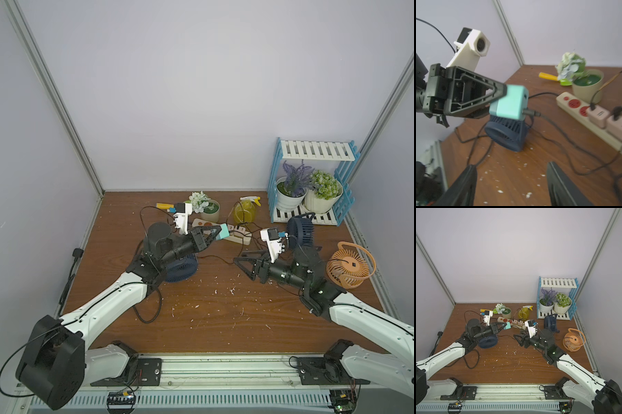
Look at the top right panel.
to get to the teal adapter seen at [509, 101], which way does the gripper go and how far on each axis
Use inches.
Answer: right 0.1, up 0.9 and forward 2.9
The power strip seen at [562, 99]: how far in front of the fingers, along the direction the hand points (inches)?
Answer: 11.7
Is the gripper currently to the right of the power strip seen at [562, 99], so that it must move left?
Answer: no
